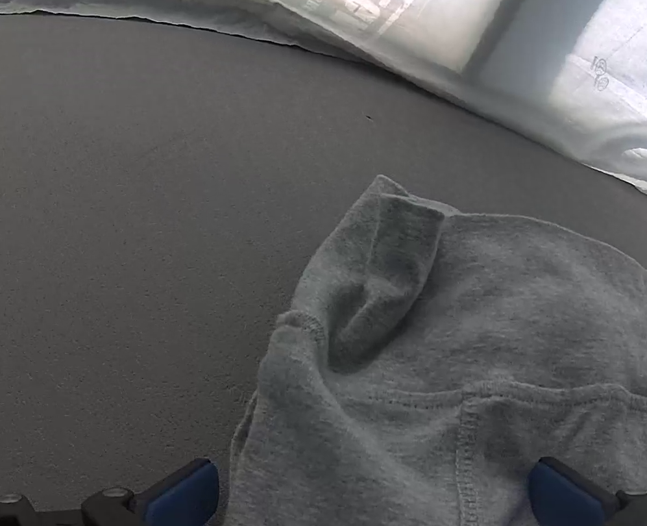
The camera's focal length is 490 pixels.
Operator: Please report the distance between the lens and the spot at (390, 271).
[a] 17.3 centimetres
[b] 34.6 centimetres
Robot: a
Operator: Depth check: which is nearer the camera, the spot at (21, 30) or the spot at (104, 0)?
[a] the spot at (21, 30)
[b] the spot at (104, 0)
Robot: a
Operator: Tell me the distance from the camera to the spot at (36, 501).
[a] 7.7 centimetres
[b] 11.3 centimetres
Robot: b
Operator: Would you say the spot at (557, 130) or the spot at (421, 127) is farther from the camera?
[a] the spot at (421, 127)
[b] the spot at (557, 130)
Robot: b
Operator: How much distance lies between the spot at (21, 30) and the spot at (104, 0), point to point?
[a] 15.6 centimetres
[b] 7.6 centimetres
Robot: b
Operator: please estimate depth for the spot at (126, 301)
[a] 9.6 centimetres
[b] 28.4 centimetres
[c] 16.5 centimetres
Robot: c
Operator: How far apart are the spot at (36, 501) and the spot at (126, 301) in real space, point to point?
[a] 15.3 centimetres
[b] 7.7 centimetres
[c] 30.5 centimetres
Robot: b
